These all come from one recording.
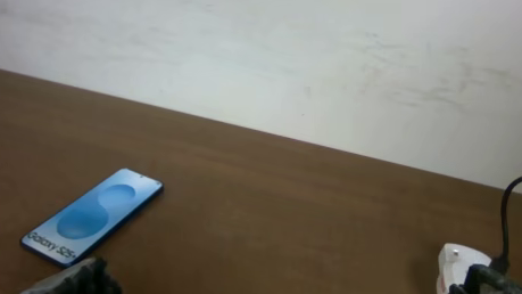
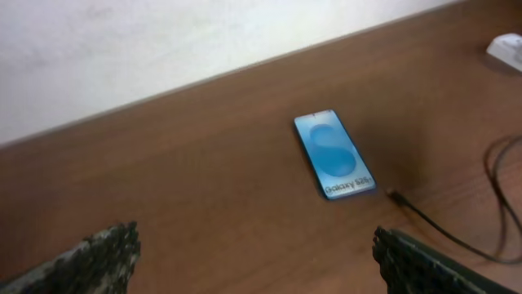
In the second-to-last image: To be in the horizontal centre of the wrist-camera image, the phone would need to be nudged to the right.
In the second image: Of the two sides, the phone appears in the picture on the right.
